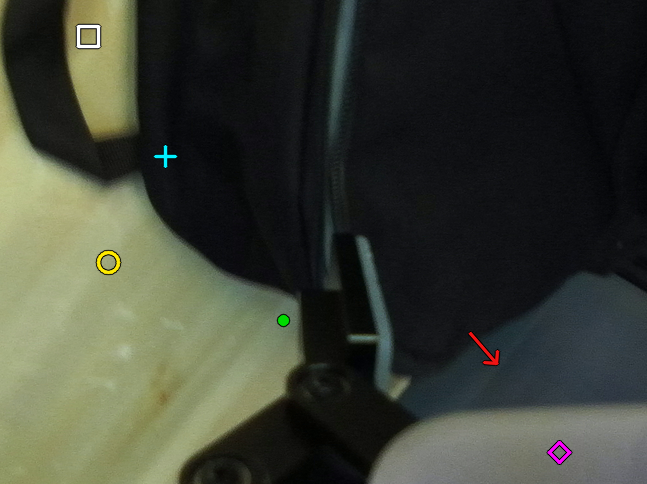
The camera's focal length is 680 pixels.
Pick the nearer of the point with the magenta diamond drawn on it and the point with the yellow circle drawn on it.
The point with the magenta diamond drawn on it
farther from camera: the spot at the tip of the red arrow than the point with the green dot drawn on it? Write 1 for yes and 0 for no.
1
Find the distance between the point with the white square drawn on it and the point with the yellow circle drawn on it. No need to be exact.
About 12 centimeters
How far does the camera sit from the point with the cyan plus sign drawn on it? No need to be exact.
About 31 centimeters
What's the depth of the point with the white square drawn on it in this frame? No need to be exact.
About 27 centimeters
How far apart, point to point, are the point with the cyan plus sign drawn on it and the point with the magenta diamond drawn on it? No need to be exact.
About 26 centimeters
